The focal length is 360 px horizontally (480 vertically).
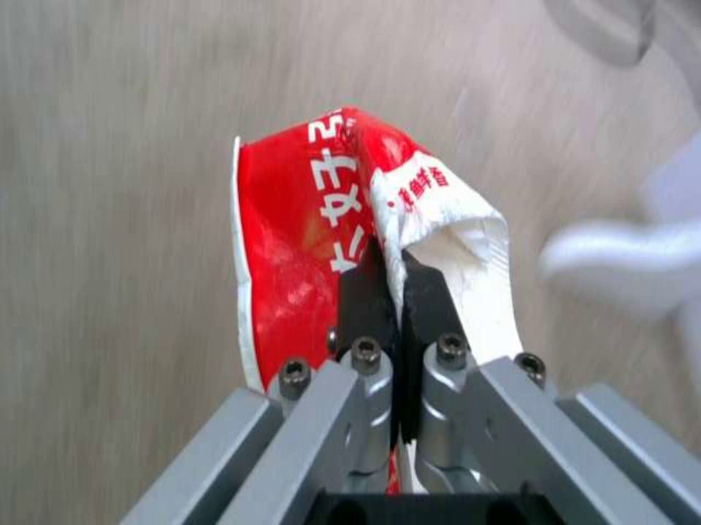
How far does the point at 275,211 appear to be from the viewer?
148mm

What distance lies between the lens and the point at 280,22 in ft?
1.243

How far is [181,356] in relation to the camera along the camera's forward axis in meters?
0.229

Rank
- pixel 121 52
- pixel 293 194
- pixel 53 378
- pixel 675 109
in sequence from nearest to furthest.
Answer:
pixel 293 194
pixel 53 378
pixel 121 52
pixel 675 109

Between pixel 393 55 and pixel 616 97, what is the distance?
1.245 feet

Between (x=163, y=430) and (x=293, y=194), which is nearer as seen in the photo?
(x=293, y=194)

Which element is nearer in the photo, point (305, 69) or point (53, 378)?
point (53, 378)

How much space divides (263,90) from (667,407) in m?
0.441

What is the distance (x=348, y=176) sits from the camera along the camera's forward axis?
14.2 cm

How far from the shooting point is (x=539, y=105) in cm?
47.5

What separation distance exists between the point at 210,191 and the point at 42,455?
15.9 centimetres

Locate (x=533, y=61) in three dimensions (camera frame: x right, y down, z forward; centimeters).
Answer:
(25.9, -21.4, 51.1)

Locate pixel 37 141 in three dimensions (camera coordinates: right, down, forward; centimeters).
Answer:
(-22.4, -6.3, 25.2)

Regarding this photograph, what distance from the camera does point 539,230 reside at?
0.381 m

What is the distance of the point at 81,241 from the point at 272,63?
207 mm

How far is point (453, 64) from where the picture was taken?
1.466 ft

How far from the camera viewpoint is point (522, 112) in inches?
17.92
